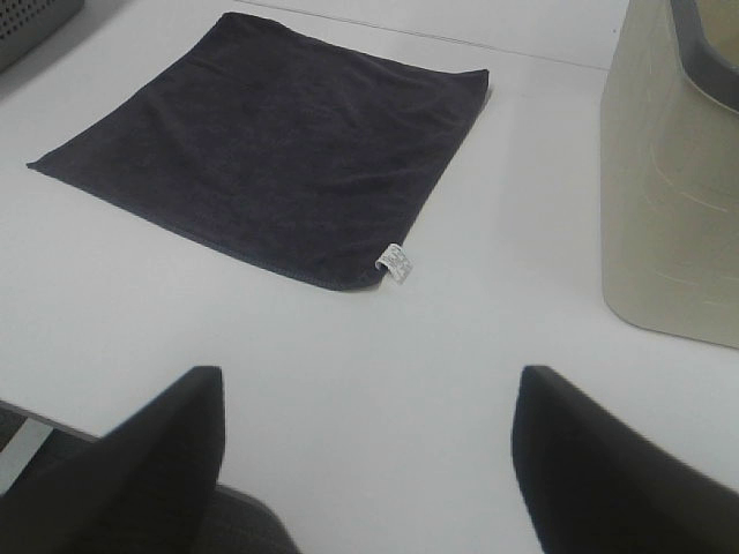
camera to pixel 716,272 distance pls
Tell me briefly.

Around 37.9 centimetres.

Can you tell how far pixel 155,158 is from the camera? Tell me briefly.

55.6 centimetres or so.

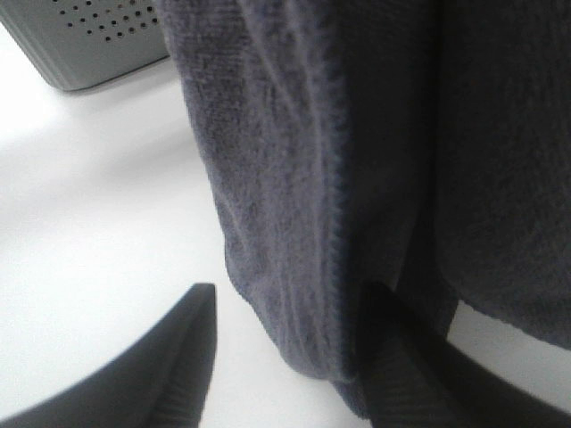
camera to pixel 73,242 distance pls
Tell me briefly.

Around 22.7 centimetres.

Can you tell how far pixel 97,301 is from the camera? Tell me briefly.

20.6 centimetres or so.

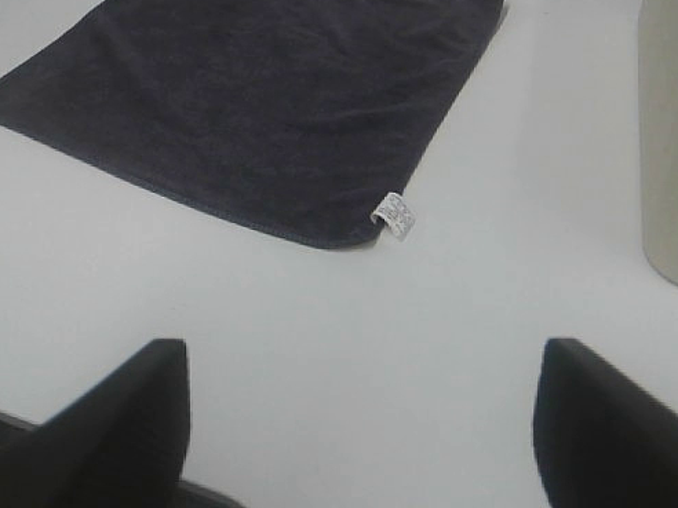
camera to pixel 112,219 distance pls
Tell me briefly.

Around 47.9 centimetres.

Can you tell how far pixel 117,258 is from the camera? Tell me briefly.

45.8 centimetres or so.

